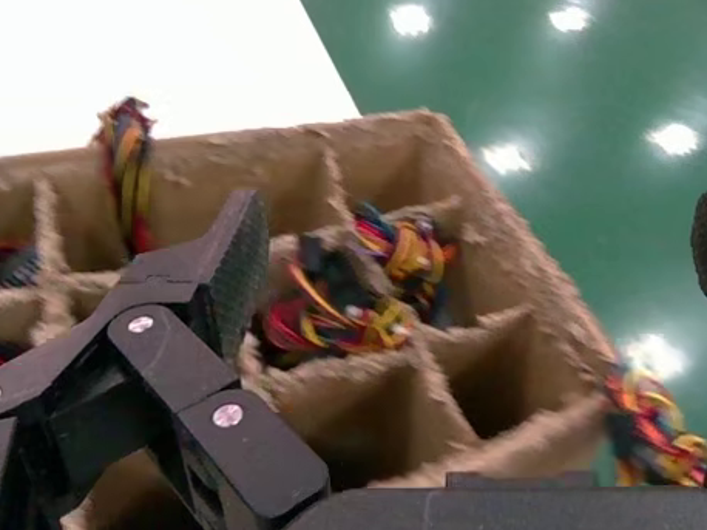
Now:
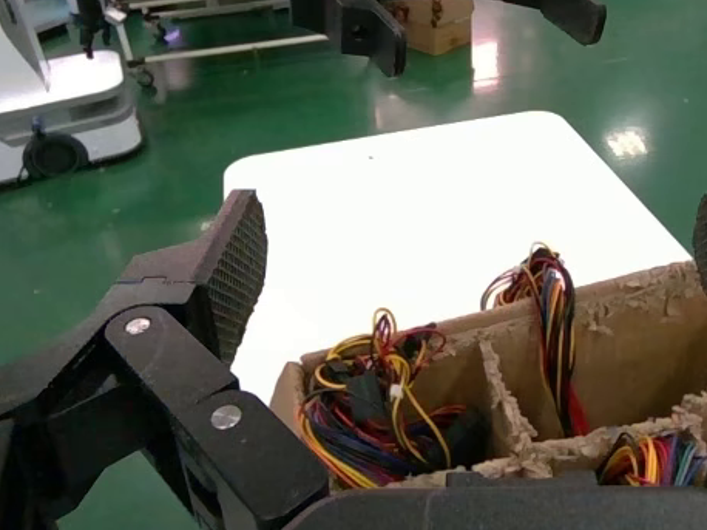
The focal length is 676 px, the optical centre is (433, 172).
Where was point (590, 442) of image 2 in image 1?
[117, 279]
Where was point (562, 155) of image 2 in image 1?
[278, 16]
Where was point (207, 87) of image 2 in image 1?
out of view
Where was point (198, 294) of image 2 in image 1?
on the gripper
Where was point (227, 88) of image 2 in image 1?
out of view
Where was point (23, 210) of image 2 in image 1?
out of view
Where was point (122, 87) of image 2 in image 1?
out of view
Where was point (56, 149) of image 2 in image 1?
out of view
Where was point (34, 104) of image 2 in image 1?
out of view
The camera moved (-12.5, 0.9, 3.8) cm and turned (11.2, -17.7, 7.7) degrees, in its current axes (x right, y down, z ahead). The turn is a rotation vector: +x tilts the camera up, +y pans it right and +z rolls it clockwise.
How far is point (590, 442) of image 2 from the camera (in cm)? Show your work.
Same point in image 1: (117, 279)
Lens distortion: small
With the camera's turn undone = (117, 279) rotated by (-11.2, 17.7, -7.7) degrees = (360, 433)
Disparity in x = 360 − 590 = -230 px
Pixels from centre = 360 − 433 = -73 px
Depth = (focal length × move right − pixels from centre × move ahead) / disparity = (676 × (-12.5) − (-73) × 3.8) / (-230) = (-8450 − (-277.4)) / (-230) = -8172.6 / (-230) = 35.5 cm
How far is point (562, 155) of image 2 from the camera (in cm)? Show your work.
Same point in image 1: (278, 16)
Lens distortion: small
With the camera's turn undone = (278, 16) rotated by (-11.2, 17.7, -7.7) degrees = (481, 161)
Disparity in x = 481 − 562 = -81 px
Pixels from centre = 481 − 433 = 48 px
Depth = (focal length × move right − pixels from centre × move ahead) / disparity = (676 × (-12.5) − 48 × 3.8) / (-81) = (-8450 − 182.4) / (-81) = -8632.4 / (-81) = 106.6 cm
